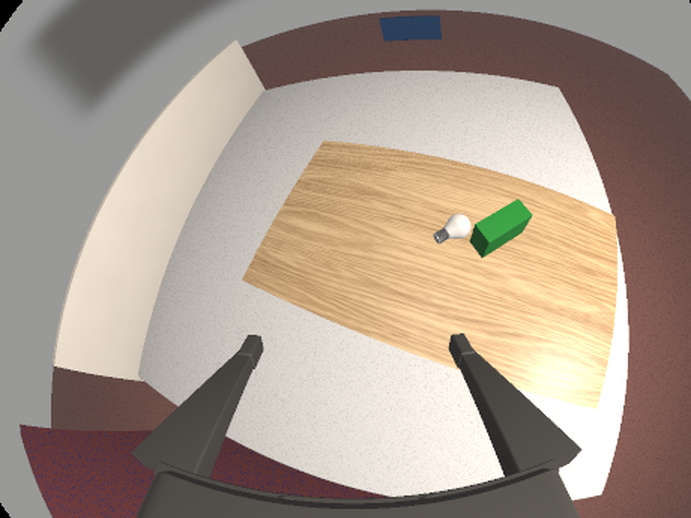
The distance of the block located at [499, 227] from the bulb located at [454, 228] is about 6.0 cm.
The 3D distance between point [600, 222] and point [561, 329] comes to 20.3 cm.
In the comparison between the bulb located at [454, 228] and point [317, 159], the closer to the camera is the bulb located at [454, 228].
